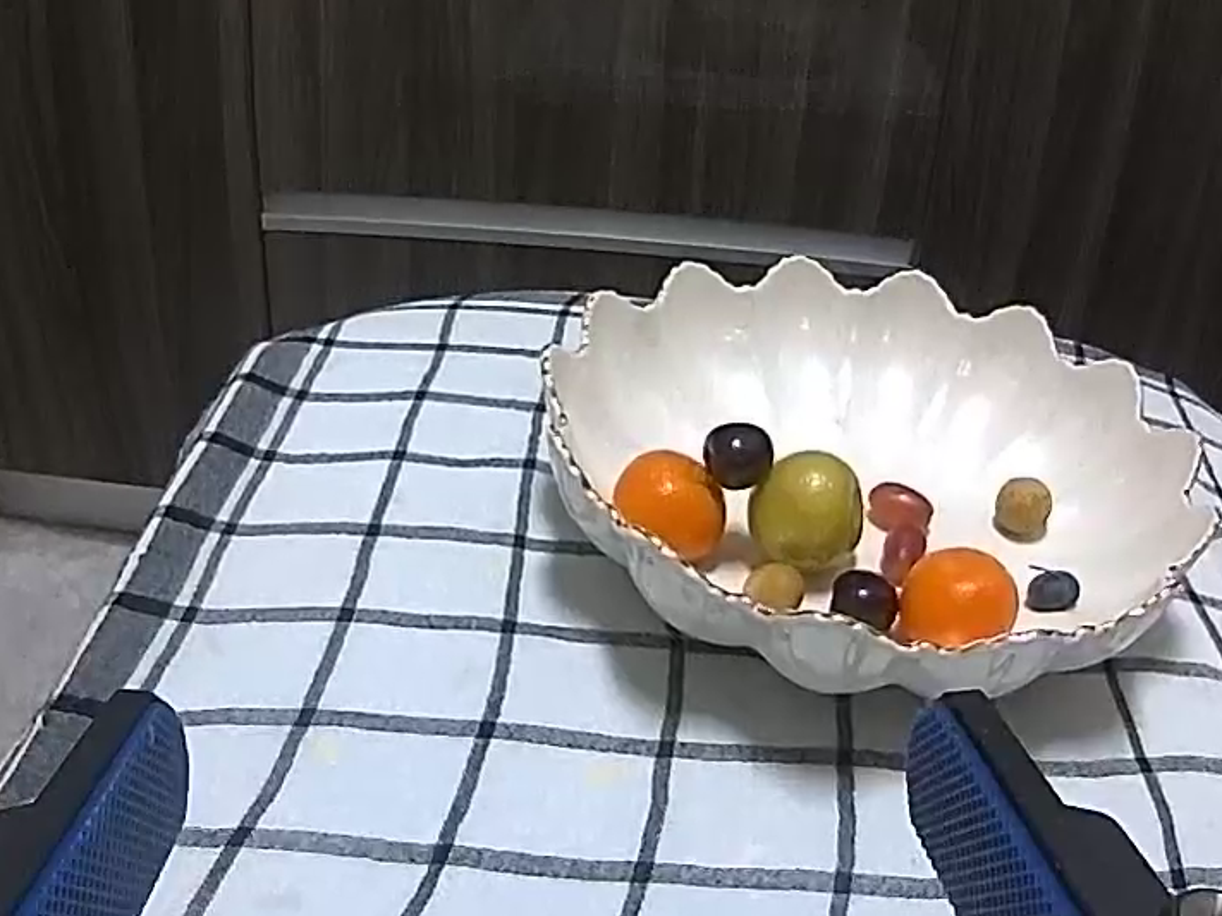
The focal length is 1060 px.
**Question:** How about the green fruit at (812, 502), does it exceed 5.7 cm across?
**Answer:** No

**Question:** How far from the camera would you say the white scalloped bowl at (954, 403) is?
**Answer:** Seen from the camera, the white scalloped bowl at (954, 403) lies at a depth of 50 cm.

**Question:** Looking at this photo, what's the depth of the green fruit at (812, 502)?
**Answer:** The green fruit at (812, 502) appears at a camera distance of 39 cm.

